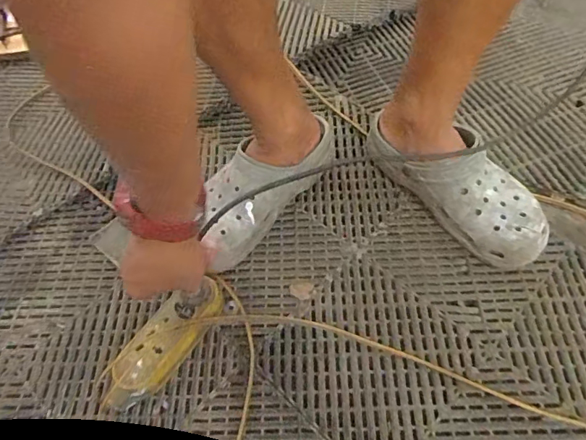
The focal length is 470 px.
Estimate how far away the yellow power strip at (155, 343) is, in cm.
55.2
